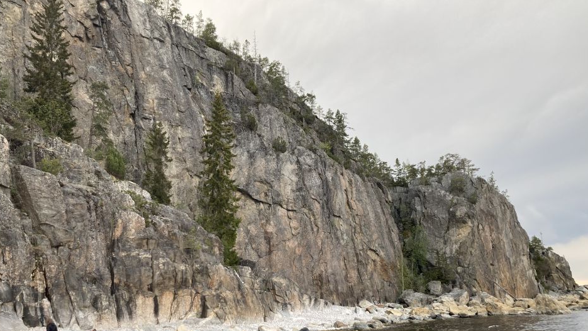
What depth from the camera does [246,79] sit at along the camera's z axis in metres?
78.2

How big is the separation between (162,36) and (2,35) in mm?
22148

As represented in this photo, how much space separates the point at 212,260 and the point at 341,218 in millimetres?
33002

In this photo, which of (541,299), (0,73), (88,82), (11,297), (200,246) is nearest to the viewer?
(11,297)

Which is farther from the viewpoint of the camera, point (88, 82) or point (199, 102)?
point (199, 102)

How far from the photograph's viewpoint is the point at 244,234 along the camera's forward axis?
54.2m

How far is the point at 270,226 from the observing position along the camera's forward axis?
2218 inches

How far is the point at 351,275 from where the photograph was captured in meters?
61.9

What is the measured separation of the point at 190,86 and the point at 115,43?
11625mm

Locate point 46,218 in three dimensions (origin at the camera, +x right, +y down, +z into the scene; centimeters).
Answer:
(-1565, 336, 2673)

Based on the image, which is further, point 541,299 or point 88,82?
point 541,299

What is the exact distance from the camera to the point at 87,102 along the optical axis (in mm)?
50290

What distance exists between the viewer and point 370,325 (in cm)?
3920

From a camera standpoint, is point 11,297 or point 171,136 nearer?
point 11,297

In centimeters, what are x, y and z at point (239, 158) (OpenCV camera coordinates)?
(-789, -104, 6111)

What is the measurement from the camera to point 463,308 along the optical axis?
181 ft

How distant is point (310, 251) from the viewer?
191ft

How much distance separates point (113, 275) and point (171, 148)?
2878cm

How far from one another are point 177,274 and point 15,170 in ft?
42.0

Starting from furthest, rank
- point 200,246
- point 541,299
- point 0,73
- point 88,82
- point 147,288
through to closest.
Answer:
1. point 541,299
2. point 88,82
3. point 0,73
4. point 200,246
5. point 147,288

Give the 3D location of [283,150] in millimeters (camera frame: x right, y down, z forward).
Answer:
(-1541, -2345, 64695)

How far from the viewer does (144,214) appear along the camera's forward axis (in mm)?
33424

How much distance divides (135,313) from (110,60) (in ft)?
129
